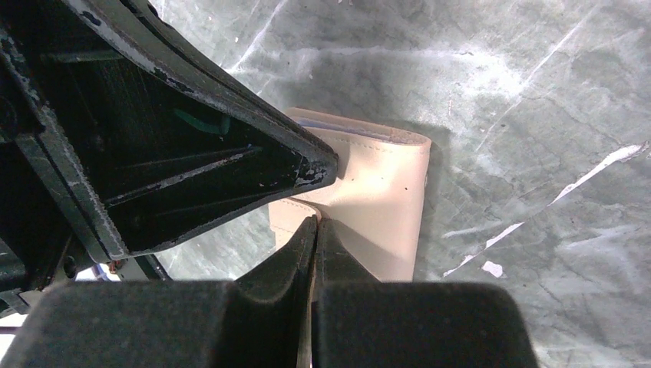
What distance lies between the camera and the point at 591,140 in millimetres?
102

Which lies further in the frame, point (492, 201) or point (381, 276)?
point (381, 276)

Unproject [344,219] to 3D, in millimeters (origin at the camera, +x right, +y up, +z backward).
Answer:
(6, -16, -148)

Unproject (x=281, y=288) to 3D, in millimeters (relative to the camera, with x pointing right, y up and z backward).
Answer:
(-11, -23, -72)

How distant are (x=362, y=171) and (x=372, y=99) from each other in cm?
3.2

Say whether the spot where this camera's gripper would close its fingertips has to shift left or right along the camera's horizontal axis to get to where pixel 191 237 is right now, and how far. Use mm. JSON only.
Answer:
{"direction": "left", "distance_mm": 43}

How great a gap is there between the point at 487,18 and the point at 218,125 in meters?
0.094

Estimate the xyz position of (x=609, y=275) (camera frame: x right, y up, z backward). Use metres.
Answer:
(0.093, -0.031, -0.110)

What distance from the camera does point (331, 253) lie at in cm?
9.8

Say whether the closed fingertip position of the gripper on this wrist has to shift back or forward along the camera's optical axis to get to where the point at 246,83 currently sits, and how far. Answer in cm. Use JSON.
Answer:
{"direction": "forward", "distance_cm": 3.2}

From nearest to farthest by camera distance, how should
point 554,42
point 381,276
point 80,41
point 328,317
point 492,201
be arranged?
point 328,317 → point 80,41 → point 554,42 → point 492,201 → point 381,276

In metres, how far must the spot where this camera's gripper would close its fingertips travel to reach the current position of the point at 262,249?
0.085

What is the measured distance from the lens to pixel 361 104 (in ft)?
0.474

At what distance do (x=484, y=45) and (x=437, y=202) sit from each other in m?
0.061

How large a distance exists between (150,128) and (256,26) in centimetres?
9.3

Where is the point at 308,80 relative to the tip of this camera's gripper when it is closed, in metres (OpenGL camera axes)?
(-0.005, 0.067, -0.007)

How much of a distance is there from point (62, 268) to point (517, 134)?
14.4 cm

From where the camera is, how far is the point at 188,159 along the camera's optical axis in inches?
4.21

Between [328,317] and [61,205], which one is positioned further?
[61,205]

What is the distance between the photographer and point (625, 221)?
0.103m

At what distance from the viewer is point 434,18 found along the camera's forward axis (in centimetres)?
11.7

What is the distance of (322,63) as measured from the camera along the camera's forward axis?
0.150 metres

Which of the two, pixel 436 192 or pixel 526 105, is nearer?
pixel 526 105

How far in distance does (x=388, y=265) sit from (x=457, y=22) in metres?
0.098

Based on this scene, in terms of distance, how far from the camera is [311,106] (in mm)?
160

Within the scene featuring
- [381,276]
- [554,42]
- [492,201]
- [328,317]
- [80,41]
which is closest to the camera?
[328,317]

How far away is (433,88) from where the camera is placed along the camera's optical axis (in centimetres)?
12.5
